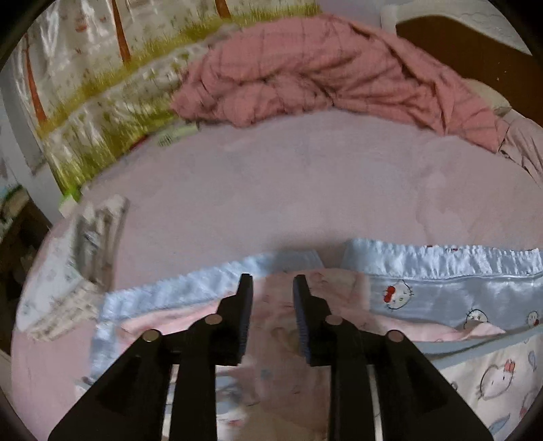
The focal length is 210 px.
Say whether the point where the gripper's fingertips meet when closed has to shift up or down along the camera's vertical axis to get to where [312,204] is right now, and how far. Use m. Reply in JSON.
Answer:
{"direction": "up", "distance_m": 0.061}

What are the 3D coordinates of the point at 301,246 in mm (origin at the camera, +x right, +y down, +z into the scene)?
(32, 20, 208)

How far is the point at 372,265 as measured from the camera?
165 mm

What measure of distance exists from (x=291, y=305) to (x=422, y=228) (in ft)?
0.53

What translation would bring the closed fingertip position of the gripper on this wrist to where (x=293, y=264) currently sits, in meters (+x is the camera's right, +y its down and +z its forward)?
(0.022, 0.001, 0.061)

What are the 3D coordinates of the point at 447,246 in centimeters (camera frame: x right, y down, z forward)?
(18.1, 2.0, 15.6)

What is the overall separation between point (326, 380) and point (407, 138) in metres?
0.39

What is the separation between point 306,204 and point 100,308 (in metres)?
0.31

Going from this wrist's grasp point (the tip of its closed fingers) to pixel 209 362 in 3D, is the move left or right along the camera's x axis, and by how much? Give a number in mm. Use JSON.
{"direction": "left", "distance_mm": 20}

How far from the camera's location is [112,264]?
265 millimetres

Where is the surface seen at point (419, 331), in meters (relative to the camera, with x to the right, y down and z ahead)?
(0.111, 0.079, 0.111)

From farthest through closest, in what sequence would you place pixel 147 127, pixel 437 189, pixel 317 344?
pixel 147 127 > pixel 437 189 > pixel 317 344

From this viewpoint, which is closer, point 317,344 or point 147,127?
point 317,344

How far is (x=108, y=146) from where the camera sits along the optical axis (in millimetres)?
640

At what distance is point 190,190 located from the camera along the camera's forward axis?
344 mm

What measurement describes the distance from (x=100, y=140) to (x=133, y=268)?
2.468 feet

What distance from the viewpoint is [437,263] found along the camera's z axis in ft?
0.49

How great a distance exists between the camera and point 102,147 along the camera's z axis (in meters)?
0.62

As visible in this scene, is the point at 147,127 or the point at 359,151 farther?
the point at 147,127

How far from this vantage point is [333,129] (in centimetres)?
38.0

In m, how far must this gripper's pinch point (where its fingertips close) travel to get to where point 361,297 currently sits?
0.07

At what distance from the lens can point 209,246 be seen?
240 millimetres

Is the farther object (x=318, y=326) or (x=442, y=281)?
(x=442, y=281)

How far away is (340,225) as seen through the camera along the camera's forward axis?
215 mm

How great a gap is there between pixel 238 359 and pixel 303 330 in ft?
0.10

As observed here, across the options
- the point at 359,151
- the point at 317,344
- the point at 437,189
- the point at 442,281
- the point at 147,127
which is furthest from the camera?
the point at 147,127

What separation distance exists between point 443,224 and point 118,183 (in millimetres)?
755
